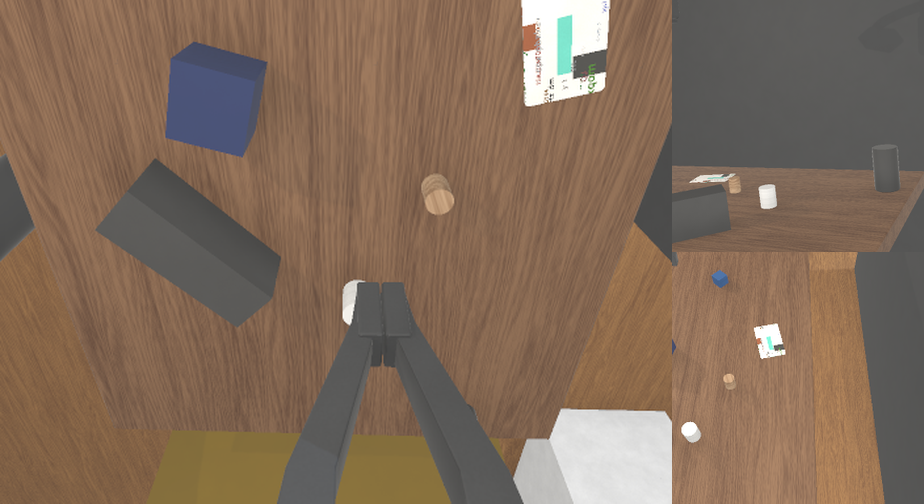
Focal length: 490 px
**If I'm looking through this camera, how far away is the cylinder seen at column 437, row 195, in cm? Round it.**
36

**Depth estimate for the block seen at column 193, row 245, please. Report lengths in cm. Round it.**
36

**Depth estimate for point column 640, row 393, please. Report lengths in cm. Round it.**
177

**What is the depth value of the cube seen at column 214, row 99, in cm? Round it.**
30

**Distance to point column 35, row 402 exceeds distance to point column 104, row 9 by how much, in cm? Round it.**
157

**Compute the norm of the vector from the block seen at column 193, row 245 to the cylinder seen at column 437, row 195. Report lengths in cm. Round it.**
18

**I want to know how far point column 189, row 350 is from the camera. Report lengths in cm. Round it.**
50

